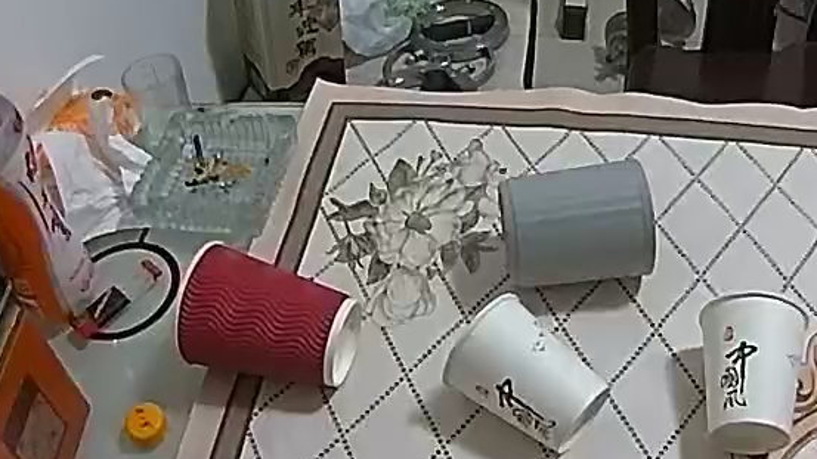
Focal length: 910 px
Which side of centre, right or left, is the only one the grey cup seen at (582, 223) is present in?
right
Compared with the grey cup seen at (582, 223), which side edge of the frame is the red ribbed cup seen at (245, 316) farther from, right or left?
right
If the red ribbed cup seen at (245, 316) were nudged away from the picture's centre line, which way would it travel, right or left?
left
